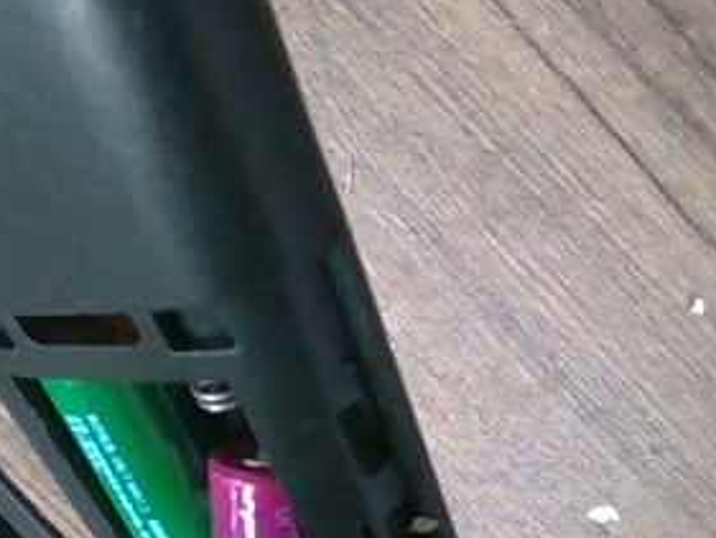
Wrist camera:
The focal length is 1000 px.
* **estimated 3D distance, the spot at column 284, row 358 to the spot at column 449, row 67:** 5.8 inches
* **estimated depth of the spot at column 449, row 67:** 7.9 inches
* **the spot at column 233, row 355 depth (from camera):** 2.5 inches
